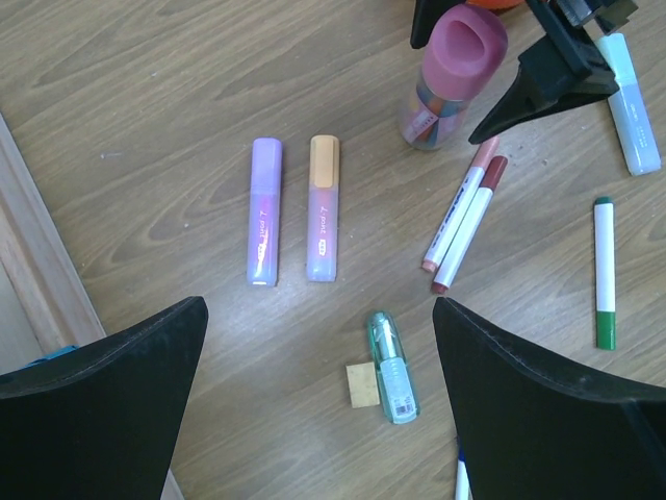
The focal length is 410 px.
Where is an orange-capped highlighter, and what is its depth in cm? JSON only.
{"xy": [324, 222], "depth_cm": 32.0}
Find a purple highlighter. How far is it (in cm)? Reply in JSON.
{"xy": [264, 226], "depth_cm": 31.8}
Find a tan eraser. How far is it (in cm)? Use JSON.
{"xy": [363, 384], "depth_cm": 31.0}
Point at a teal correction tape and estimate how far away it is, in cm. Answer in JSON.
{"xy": [392, 367], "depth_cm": 31.0}
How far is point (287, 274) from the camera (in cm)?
33.1
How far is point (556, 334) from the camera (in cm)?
32.6
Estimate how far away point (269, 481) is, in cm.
31.6
